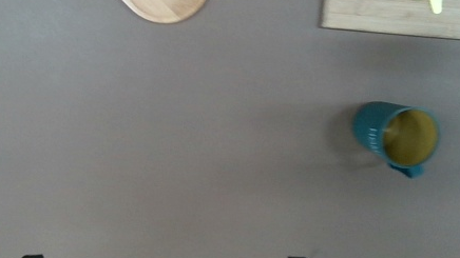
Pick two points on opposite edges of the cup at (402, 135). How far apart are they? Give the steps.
True size: about 11.7 cm
Endpoints: (358, 112), (433, 152)
Size in pixels = sqrt((433 - 358)^2 + (152 - 112)^2) = 85 px
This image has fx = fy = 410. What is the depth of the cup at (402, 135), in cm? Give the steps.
Distance from the camera = focal length * true size / size in pixels = 410 * 11.7 / 85 = 56.4 cm
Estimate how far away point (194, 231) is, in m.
0.657
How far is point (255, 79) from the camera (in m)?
0.620
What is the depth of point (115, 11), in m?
0.600
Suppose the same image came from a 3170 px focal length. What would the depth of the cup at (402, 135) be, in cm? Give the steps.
Distance from the camera = focal length * true size / size in pixels = 3170 * 11.7 / 85 = 436.3 cm
